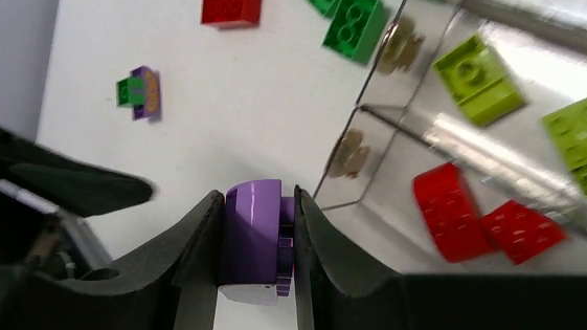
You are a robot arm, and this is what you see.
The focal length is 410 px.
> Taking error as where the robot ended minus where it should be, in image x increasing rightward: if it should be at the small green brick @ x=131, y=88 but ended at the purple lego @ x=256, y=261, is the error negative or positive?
positive
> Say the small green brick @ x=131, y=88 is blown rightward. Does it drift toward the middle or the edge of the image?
the middle
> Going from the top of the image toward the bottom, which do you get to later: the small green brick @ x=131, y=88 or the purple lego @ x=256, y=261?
the purple lego
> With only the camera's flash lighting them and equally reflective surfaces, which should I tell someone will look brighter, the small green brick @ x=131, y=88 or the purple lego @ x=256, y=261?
the purple lego
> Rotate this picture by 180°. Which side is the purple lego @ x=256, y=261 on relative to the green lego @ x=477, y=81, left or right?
right
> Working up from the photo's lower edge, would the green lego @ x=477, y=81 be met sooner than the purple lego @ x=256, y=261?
no
